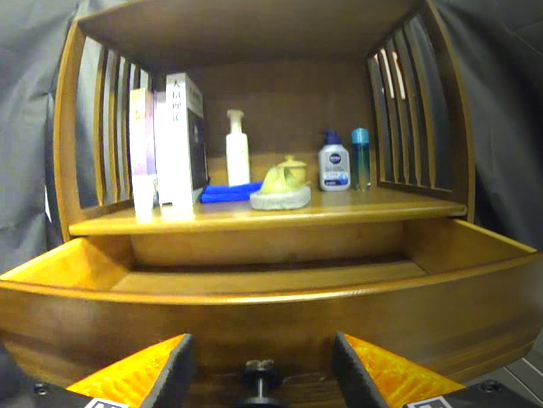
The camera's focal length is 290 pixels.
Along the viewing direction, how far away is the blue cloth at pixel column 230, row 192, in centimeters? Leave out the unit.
50.5
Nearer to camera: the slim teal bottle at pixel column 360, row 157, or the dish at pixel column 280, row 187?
dish
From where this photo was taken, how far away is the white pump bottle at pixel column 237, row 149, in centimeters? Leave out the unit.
55.7
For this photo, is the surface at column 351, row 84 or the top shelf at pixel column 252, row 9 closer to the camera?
top shelf at pixel column 252, row 9
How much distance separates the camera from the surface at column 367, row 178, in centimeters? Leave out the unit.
58.1
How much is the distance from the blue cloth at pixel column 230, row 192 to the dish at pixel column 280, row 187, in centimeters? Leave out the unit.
16.3
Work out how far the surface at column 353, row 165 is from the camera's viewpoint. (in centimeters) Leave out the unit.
59.5
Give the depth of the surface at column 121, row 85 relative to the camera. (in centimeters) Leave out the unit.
48.4
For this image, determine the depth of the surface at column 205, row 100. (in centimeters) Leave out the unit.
65.2
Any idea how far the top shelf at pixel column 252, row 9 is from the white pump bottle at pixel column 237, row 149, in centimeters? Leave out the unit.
31.1
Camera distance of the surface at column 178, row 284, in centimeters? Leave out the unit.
40.0
